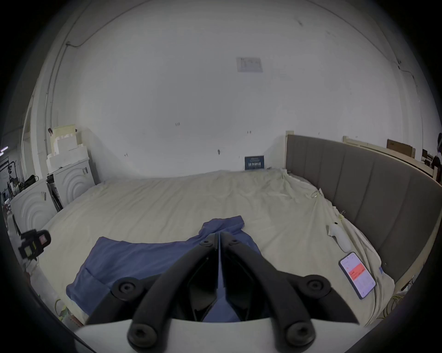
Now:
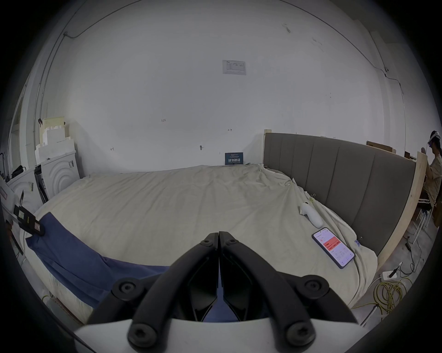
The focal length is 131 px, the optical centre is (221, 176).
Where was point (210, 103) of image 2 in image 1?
[226, 104]
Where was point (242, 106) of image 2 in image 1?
[261, 106]
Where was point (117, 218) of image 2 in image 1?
[130, 237]
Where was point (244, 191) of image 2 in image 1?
[268, 205]
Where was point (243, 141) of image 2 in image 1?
[264, 143]
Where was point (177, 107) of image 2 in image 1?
[191, 109]
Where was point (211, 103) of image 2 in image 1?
[228, 104]
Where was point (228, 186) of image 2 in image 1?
[249, 198]
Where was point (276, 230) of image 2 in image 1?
[302, 257]
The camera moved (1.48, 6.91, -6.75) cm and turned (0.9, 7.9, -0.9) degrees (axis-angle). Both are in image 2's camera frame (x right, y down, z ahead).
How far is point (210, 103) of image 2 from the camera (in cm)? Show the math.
In image 1: (226, 104)
Lens distortion: too large to triangulate
Depth ≈ 105.5 cm
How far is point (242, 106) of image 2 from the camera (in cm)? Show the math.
In image 1: (261, 106)
Lens distortion: too large to triangulate
Depth ≈ 109.0 cm
